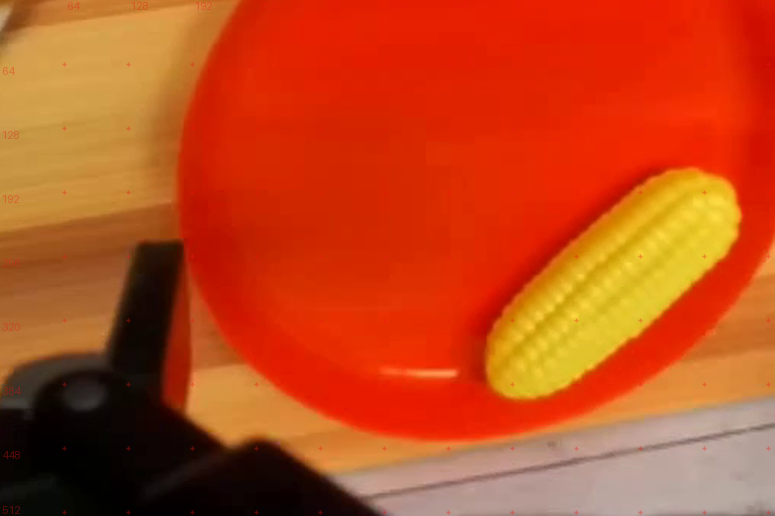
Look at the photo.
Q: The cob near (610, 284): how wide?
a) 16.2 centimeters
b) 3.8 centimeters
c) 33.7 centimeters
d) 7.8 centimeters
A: b
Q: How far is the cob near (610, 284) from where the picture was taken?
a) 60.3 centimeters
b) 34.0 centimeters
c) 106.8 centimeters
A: b
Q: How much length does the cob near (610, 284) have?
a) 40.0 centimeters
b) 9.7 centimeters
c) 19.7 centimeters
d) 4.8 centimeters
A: b
